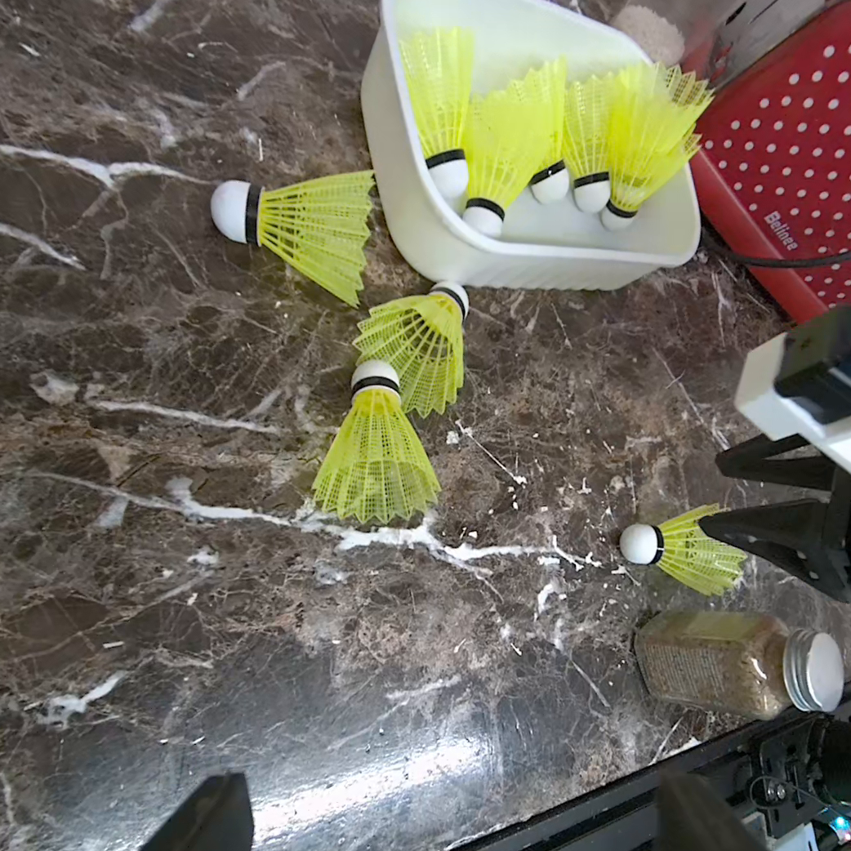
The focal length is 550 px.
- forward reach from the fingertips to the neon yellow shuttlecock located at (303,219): 234 millimetres.
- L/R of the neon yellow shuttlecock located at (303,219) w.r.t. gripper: Left.
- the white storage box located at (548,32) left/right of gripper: Right.
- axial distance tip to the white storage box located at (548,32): 383 millimetres.
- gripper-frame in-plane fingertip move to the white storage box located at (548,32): 64 millimetres right, then 176 millimetres up.
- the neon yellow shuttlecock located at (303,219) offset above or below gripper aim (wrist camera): 77 millimetres up.
